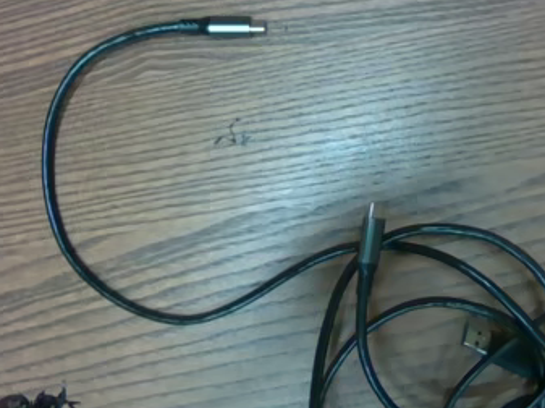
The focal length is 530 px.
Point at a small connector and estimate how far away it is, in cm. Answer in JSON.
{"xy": [225, 26], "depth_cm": 26.4}
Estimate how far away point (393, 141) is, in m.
0.27
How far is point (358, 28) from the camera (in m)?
0.26
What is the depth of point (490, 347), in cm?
26.5
